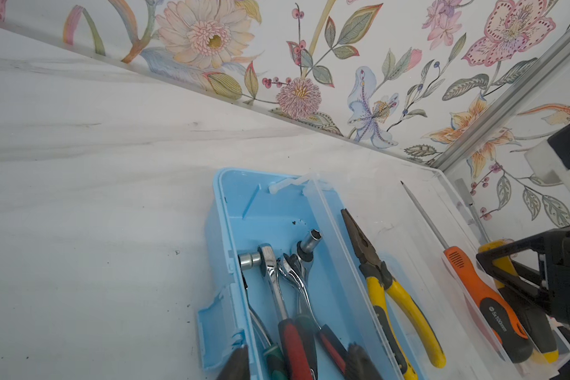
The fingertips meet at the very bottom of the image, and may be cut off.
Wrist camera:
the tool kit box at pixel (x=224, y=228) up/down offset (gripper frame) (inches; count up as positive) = -1.5
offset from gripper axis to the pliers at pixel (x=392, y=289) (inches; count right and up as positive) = 3.7, -4.1
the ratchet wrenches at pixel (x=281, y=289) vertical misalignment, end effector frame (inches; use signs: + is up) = -5.1
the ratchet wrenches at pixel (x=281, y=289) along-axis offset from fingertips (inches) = 6.9
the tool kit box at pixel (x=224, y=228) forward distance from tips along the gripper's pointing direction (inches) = 5.8
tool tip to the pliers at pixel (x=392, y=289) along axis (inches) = 5.8
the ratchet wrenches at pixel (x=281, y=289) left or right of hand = left
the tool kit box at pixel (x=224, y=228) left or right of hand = left
